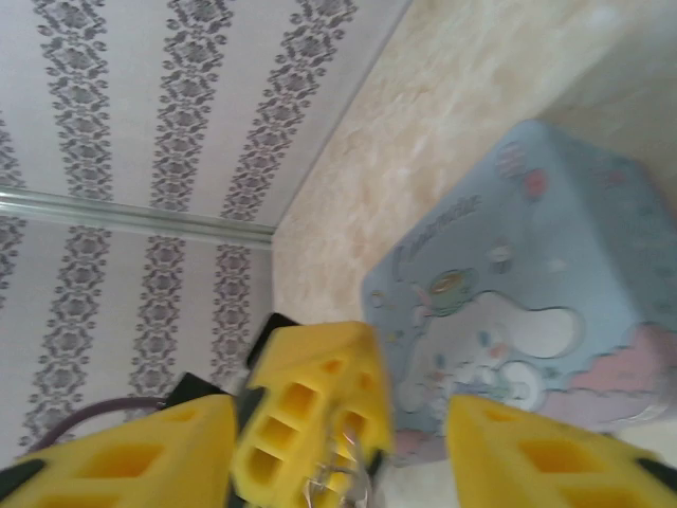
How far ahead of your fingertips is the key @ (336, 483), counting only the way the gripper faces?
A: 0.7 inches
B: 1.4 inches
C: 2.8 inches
A: 0.7 inches
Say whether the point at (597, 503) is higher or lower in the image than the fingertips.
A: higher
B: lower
B: lower
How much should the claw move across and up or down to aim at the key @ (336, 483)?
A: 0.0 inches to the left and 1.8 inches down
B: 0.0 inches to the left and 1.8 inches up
A: 0.0 inches to the left and 1.8 inches down
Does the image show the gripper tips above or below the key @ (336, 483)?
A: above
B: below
A: above
